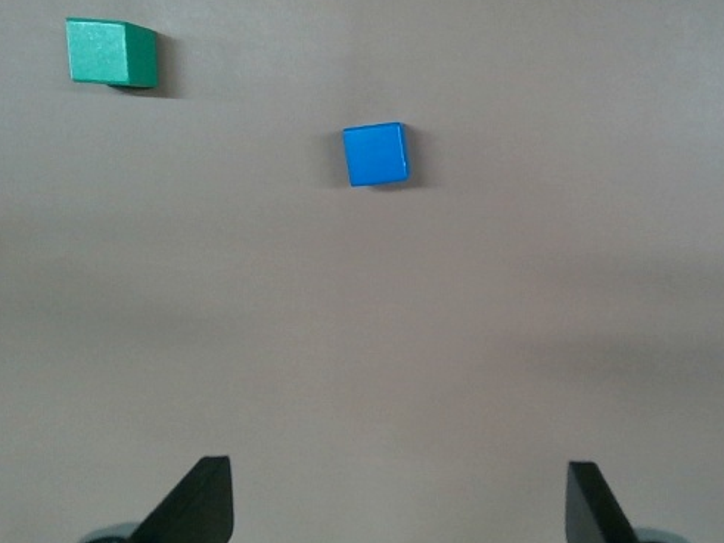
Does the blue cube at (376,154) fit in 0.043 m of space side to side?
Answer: no
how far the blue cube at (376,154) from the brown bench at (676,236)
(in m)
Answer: 0.296
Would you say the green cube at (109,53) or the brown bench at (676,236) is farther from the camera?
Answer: brown bench
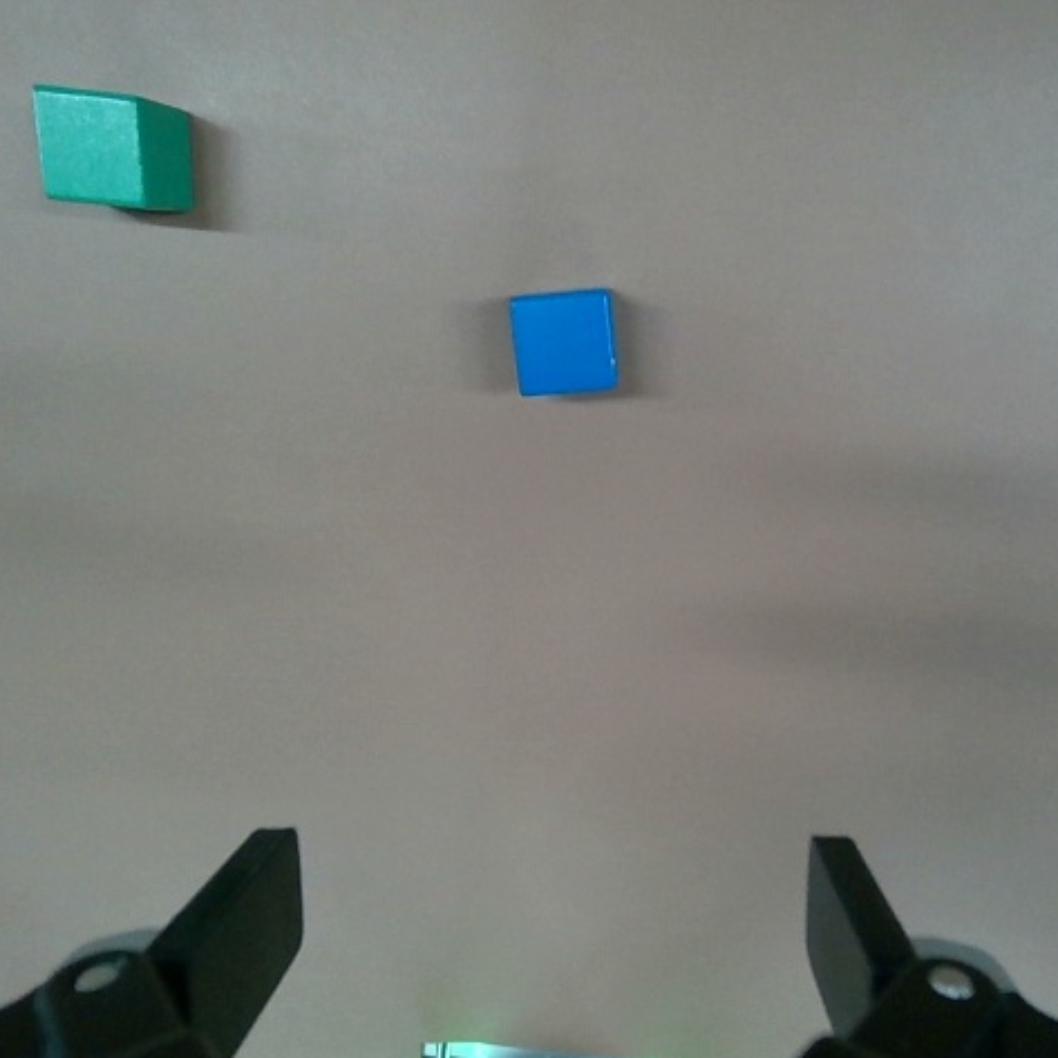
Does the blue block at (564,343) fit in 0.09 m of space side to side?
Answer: yes
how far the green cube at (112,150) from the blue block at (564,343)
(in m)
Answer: 0.229
